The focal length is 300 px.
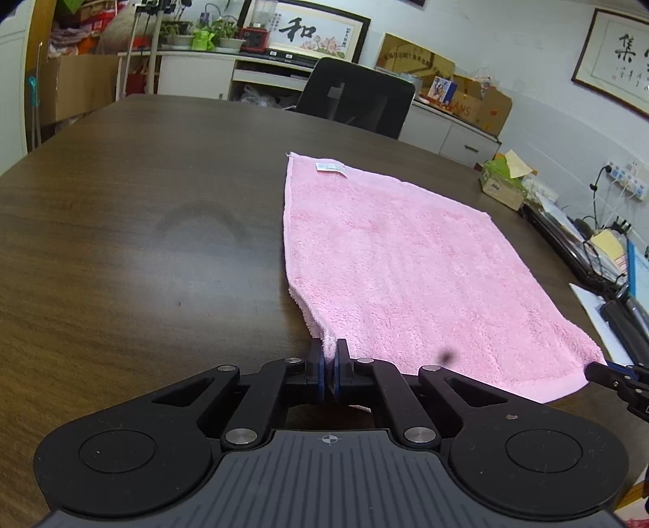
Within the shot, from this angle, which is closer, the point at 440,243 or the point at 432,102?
the point at 440,243

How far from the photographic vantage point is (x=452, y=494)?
0.04 meters

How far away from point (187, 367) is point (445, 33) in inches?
97.07

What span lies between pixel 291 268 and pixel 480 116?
6.405ft

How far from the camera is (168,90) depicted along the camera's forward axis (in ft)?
3.94

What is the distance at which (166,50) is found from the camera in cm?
106.5

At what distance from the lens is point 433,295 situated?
23.3 cm

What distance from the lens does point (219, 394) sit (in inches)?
3.07

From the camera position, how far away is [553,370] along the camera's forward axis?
0.21m

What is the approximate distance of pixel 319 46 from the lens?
1592 mm

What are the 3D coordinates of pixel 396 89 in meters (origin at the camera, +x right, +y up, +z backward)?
(0.251, 0.732, -1.021)

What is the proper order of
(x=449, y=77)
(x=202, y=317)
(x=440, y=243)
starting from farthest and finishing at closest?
(x=449, y=77) > (x=440, y=243) > (x=202, y=317)

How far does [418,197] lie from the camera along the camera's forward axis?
0.37 m

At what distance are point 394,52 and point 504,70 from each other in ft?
2.64

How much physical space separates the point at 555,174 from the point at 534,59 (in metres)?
0.85

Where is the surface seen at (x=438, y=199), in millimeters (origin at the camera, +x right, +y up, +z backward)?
(145, 104, -389)

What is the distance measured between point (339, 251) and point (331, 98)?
1.12 m

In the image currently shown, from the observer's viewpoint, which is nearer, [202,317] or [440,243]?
[202,317]

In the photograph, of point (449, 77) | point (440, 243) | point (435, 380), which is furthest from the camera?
point (449, 77)

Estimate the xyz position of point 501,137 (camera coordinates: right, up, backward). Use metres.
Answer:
(1.123, 0.917, -1.652)

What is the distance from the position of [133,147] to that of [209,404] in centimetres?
37.0

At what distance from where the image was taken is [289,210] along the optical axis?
0.862 feet

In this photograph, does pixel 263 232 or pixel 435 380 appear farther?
pixel 263 232
